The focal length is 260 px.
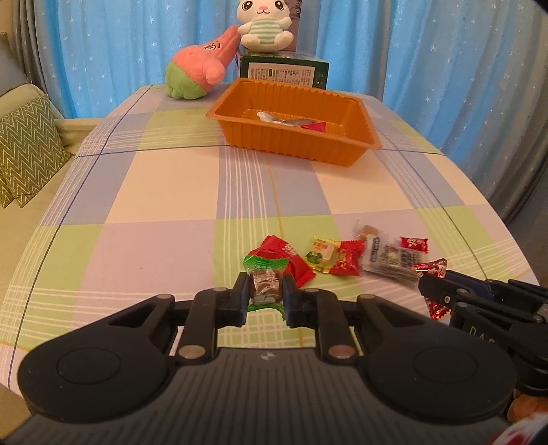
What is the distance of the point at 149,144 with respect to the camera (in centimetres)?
41.2

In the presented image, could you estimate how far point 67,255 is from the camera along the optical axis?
9.26 inches

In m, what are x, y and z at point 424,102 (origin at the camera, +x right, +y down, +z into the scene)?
(0.605, -0.437, 0.773)

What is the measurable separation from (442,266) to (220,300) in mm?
187

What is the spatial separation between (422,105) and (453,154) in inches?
13.01

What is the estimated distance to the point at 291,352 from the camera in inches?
2.38

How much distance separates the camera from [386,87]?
795 mm

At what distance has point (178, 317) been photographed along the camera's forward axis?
0.091 meters

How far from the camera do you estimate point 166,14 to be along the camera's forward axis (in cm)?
65.2

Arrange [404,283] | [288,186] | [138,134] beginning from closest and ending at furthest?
[404,283] < [288,186] < [138,134]

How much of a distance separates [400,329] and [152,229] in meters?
0.280

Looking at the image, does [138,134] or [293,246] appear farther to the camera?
[138,134]

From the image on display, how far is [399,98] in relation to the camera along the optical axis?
2.745 ft

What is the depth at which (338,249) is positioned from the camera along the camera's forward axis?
0.273 meters

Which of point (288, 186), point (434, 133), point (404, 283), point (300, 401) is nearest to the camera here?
point (300, 401)

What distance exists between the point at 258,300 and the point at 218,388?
94 millimetres

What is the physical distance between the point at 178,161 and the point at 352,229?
0.278 metres

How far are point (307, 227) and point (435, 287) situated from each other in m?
0.172

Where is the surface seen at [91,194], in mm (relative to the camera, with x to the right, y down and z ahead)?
(-257, -31, 310)

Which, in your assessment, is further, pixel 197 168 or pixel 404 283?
pixel 197 168

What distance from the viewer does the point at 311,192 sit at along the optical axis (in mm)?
356

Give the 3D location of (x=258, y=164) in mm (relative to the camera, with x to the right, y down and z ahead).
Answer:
(-14, -80, 391)
